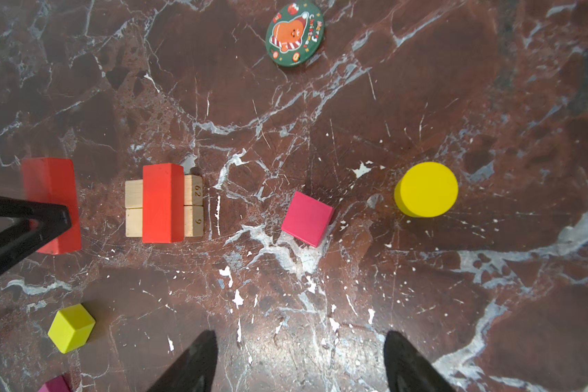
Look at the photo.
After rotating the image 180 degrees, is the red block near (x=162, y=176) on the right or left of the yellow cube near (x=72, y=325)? Left.
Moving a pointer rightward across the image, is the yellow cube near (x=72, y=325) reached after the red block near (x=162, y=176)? No.
